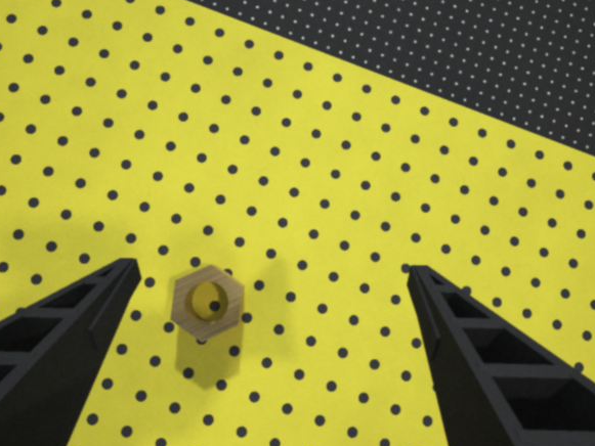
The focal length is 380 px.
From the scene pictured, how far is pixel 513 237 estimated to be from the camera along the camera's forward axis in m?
0.255

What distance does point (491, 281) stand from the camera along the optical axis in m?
0.250

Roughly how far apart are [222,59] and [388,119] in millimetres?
120

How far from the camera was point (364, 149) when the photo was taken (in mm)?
257

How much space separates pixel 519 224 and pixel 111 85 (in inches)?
11.35

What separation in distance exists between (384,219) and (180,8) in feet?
0.654

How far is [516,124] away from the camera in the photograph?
1020 millimetres

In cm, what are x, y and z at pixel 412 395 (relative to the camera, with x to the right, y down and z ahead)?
(7.3, 10.9, 23.8)

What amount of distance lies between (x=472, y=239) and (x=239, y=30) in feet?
0.699

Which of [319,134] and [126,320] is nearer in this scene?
[126,320]

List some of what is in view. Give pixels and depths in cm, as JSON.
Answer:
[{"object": "nut", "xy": [189, 315], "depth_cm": 22.1}]

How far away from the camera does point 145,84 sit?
25.5cm

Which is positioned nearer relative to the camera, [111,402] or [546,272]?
[111,402]

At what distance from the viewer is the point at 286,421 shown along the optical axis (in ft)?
0.760

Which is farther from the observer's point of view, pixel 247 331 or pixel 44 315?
pixel 247 331

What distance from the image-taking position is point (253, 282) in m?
0.242

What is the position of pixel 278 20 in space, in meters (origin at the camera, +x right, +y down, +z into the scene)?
(-0.051, -0.537, 1.021)

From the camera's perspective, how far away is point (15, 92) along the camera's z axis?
25.0 cm
